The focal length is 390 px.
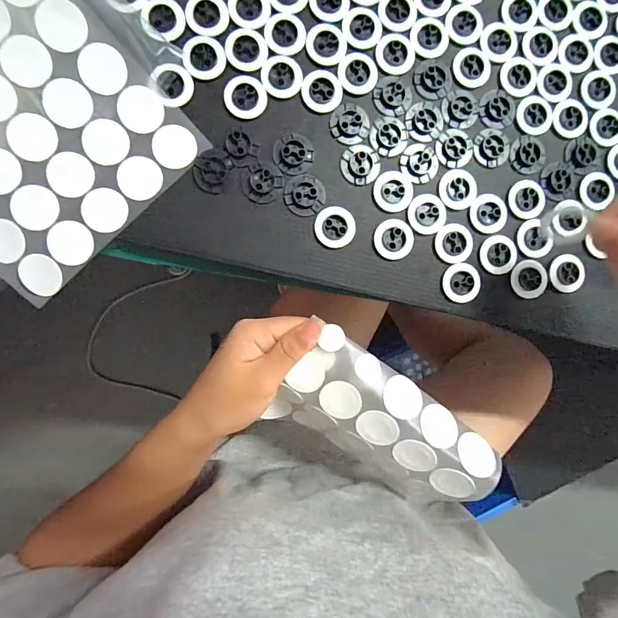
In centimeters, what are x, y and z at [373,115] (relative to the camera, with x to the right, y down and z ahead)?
(4.6, -13.6, 27.1)

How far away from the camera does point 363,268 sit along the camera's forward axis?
0.273 meters

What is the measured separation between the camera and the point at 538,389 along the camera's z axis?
23.45 inches

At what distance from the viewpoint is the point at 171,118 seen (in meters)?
0.253

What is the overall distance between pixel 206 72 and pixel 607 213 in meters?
0.260

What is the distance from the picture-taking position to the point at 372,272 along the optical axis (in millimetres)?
274

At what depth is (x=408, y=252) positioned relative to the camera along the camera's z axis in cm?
27.7

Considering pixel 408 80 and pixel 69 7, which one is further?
pixel 408 80

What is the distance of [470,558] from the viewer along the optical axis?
240 mm

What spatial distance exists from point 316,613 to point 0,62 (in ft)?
1.172

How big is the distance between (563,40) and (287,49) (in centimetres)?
20.8

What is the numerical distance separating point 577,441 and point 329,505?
2.374ft

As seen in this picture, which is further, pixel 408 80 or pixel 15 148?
pixel 408 80

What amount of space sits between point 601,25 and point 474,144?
0.136 meters

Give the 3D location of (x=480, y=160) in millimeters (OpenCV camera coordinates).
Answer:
(126, -109, 283)

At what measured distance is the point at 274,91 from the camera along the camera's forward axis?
10.30 inches

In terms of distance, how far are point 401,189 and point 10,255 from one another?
0.869 feet

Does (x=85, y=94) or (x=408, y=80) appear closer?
(x=85, y=94)

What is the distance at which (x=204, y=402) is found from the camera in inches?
9.76

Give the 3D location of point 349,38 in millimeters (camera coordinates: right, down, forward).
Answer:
(28, -187, 267)

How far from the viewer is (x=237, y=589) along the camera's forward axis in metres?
0.199
